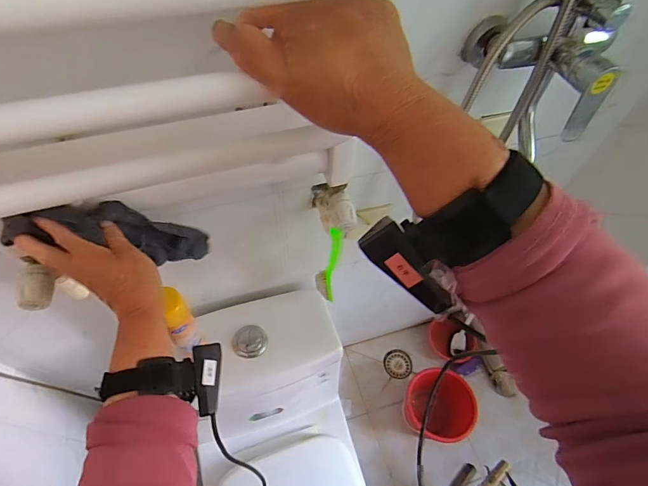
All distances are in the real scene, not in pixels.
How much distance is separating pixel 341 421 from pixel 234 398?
28.0 centimetres

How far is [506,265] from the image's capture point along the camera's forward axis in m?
0.203

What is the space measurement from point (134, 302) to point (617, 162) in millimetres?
1023

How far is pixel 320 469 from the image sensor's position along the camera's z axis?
2.830 feet

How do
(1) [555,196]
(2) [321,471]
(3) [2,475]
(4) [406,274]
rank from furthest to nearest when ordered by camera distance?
(2) [321,471]
(3) [2,475]
(4) [406,274]
(1) [555,196]

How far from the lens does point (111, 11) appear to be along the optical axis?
0.181 m

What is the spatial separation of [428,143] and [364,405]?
51.64 inches

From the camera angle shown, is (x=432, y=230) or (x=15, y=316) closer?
(x=432, y=230)

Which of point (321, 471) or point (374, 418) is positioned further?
point (374, 418)

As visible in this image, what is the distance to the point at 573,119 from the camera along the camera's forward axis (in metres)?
0.478

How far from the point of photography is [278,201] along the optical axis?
64.9 centimetres

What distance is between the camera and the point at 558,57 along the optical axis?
0.474 m

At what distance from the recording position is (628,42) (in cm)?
66.0

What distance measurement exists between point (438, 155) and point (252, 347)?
66.3cm

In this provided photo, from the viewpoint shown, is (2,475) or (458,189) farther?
(2,475)

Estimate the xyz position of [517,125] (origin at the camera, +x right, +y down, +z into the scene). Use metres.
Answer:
(0.283, -0.172, 0.565)

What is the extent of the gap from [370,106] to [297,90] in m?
0.044

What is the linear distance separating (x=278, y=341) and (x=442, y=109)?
719 millimetres

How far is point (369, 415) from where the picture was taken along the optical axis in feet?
4.387

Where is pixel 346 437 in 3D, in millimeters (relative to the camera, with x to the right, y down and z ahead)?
(55, 478, 940)

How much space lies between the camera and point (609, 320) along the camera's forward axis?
0.189 meters

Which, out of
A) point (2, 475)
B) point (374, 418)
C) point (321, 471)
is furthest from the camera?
point (374, 418)

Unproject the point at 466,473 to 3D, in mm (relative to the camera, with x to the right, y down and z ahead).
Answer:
(437, 707, 1171)
